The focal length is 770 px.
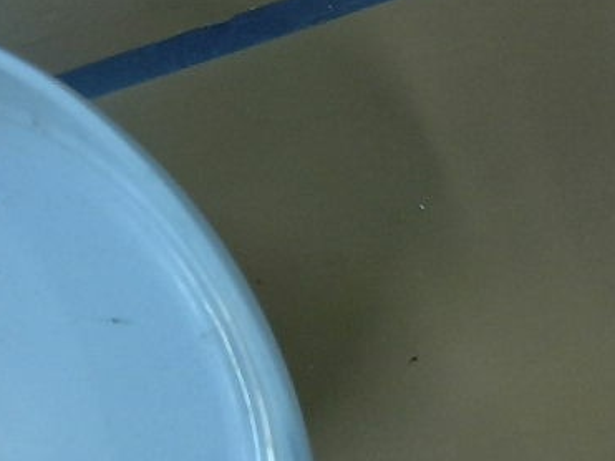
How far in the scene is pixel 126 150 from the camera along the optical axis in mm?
161

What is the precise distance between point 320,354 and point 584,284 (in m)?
0.080

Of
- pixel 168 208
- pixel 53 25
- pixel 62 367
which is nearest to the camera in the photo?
pixel 168 208

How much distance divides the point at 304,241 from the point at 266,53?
0.056 meters

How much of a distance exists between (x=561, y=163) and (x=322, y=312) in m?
0.082

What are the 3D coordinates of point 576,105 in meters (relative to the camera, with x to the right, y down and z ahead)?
(0.077, -0.036, 0.228)

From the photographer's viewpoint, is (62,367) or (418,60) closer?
(62,367)

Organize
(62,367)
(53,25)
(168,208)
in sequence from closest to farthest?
(168,208) → (62,367) → (53,25)

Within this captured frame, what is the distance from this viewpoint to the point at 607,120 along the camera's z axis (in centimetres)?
22.9

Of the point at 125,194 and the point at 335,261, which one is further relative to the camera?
the point at 335,261

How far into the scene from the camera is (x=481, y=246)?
233mm

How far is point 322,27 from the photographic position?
0.226m

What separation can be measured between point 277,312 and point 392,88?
0.245ft

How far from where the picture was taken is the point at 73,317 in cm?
17.7

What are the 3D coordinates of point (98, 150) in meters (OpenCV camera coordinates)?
(-0.044, -0.017, 0.161)

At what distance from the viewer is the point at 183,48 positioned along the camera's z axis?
0.744 feet

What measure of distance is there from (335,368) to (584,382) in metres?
0.074

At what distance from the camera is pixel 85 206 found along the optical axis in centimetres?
16.8

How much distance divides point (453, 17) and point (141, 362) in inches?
5.19

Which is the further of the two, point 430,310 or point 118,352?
point 430,310

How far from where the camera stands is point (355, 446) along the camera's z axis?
240 mm

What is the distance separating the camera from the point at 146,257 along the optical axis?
0.167m

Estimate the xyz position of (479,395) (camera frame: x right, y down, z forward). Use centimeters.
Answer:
(5.2, 5.0, 23.8)
